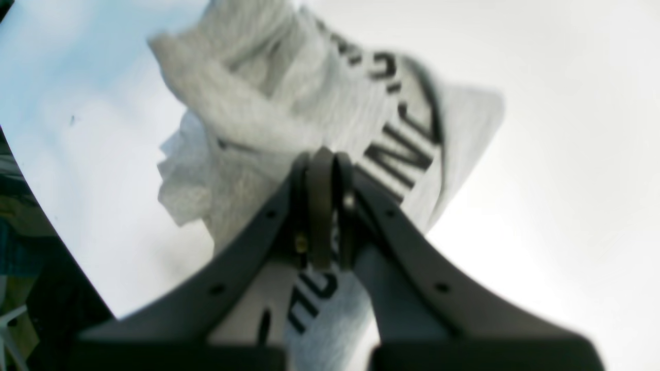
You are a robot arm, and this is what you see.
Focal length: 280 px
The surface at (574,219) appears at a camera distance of 19.3 centimeters.
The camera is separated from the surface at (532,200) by 20.2 centimeters.
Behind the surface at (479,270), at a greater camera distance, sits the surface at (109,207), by 9.3 centimeters.
